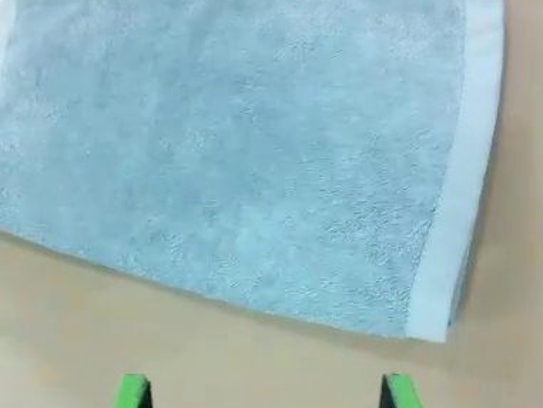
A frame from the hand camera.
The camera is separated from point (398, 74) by 24.7cm.
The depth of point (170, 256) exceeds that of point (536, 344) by 7.6cm.
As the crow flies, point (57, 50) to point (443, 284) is 29.1cm.
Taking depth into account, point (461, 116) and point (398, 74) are 3.7cm apart.
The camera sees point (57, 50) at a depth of 33.2cm.
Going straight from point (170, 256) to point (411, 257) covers 14.0cm.
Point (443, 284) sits 24.2cm from the camera.
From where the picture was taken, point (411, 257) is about 24.8cm away.
